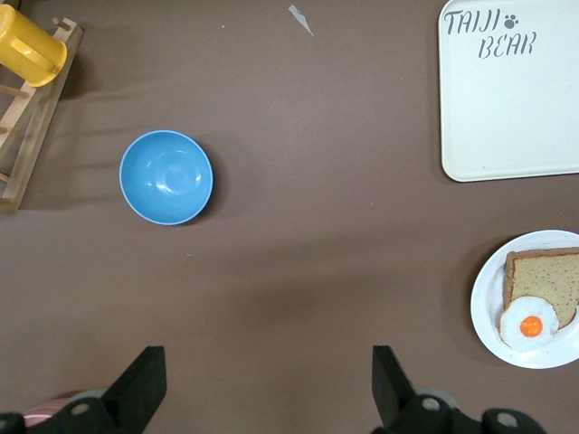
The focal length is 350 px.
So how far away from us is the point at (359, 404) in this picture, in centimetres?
59.1 cm
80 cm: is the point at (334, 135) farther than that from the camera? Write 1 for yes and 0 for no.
0
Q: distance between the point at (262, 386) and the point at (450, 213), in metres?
0.419 m
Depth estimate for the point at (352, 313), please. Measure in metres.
0.570 m
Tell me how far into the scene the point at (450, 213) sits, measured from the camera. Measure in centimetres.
54.6 cm
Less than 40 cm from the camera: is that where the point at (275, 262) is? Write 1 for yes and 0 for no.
0
